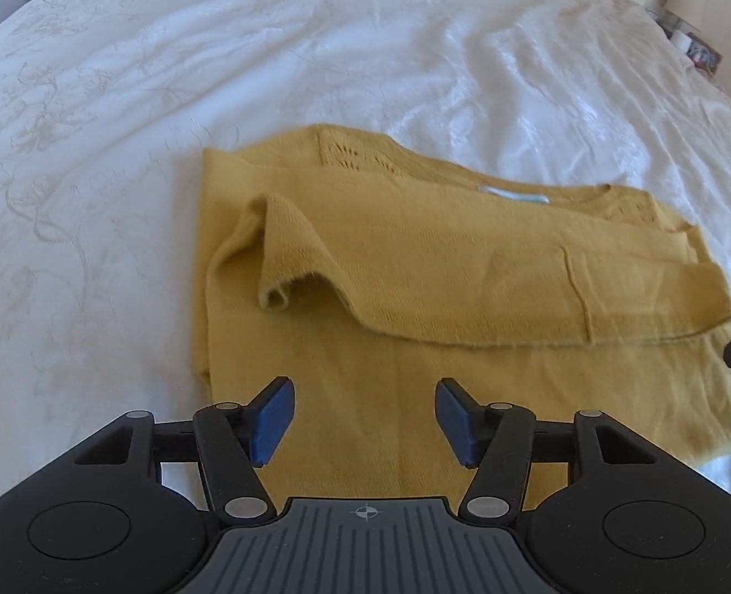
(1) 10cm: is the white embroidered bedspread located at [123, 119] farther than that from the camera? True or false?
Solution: True.
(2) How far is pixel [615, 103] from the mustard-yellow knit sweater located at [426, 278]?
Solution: Approx. 46.8cm.
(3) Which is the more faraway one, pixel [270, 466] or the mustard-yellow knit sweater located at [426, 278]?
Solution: The mustard-yellow knit sweater located at [426, 278].
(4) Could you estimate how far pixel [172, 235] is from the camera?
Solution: Approx. 21.1cm.
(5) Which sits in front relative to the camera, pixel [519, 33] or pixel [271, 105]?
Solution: Pixel [271, 105].
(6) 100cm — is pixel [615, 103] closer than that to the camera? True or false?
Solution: True.
